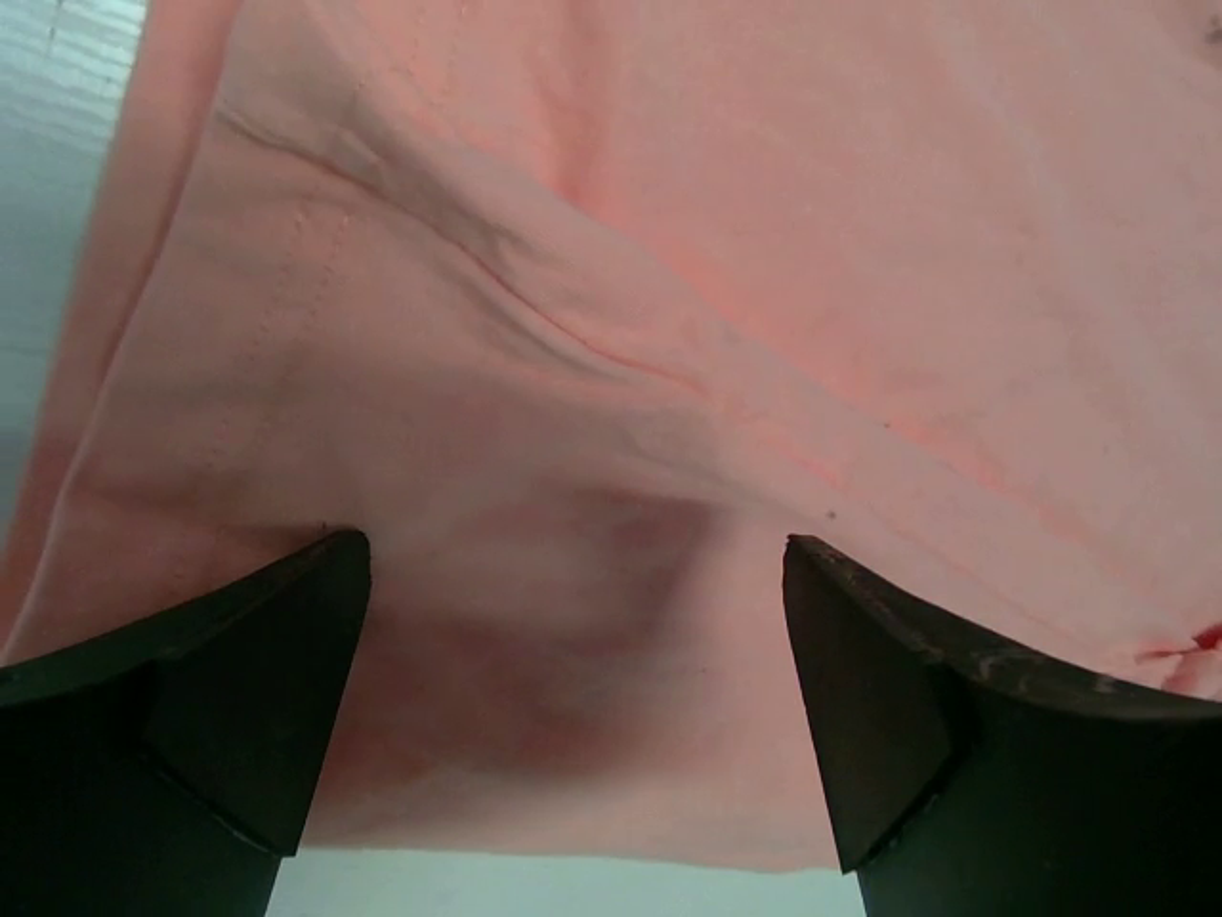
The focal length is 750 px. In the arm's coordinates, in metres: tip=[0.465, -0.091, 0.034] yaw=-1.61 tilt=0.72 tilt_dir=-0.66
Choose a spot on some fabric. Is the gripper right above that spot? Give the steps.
Fabric: pixel (583, 300)
Spot straight below the gripper: (534, 517)
Error right in the image ≈ 0.010 m
Error up in the image ≈ 0.046 m
Image right, in the arm's axes = (cos(yaw), sin(yaw)) = (cos(-1.61), sin(-1.61)) = (-0.039, -0.999)
Image up, in the arm's axes = (-sin(yaw), cos(yaw)) = (0.999, -0.039)
Move = error right × image right + error up × image up = 0.010 × (-0.039, -0.999) + 0.046 × (0.999, -0.039) = (0.046, -0.012) m
Goal = tip + move = (0.465, -0.091) + (0.046, -0.012) = (0.511, -0.103) m
Distance to move = √(0.046² + (-0.012)²) = 0.048 m
Lined up (within 0.02 m)? 0.048 ≥ 0.02, so no
